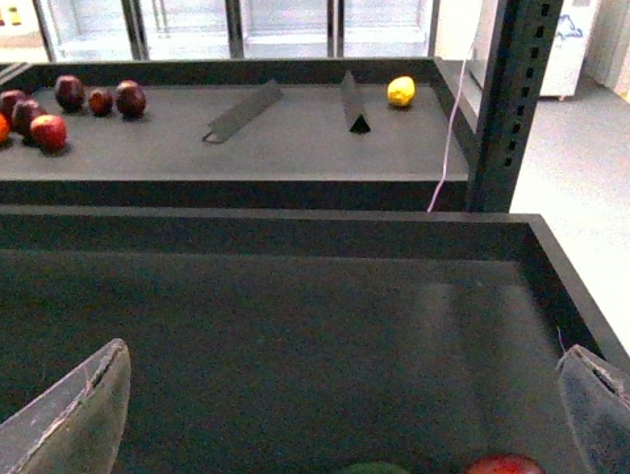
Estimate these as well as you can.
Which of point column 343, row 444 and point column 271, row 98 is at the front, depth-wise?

point column 343, row 444

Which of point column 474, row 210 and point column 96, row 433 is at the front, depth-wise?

point column 96, row 433

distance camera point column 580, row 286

68.2 centimeters

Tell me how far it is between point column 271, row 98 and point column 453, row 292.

88.4 centimeters

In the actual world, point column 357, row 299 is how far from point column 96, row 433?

67.2 centimeters

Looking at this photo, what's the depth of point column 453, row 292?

76.1 centimeters

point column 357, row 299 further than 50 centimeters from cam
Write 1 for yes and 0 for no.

1

